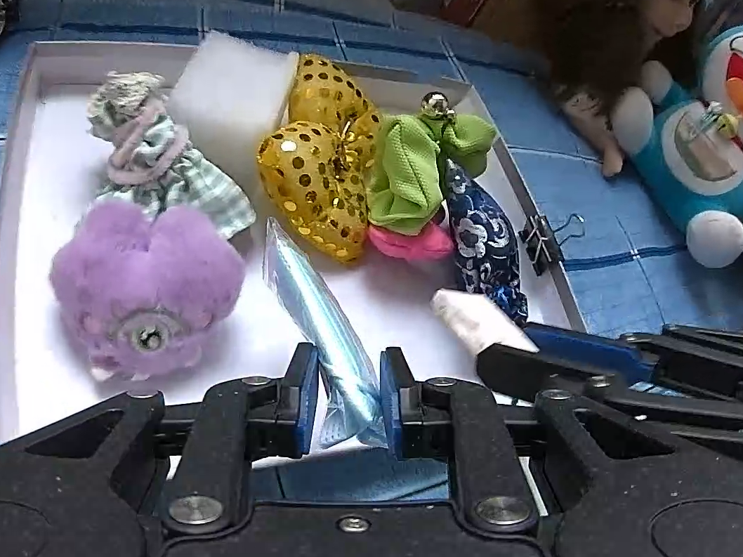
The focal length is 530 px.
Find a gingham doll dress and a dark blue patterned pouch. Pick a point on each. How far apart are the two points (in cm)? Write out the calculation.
Gingham doll dress: pixel (160, 154), depth ~ 22.1 cm
Dark blue patterned pouch: pixel (480, 239), depth ~ 25.5 cm
Gap across the image ~ 15.3 cm
Depth gap = 25.5 - 22.1 = 3.4 cm
Straight-line distance = sqrt(gap across the image**2 + depth gap**2) = sqrt(15.3**2 + 3.4**2) = 15.7 cm
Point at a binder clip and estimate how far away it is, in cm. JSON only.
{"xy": [543, 239], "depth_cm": 30.9}
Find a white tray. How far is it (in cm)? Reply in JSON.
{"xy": [5, 211], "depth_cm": 19.9}
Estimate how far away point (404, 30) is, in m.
0.443
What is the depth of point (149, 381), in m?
0.209
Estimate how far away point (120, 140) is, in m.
0.223
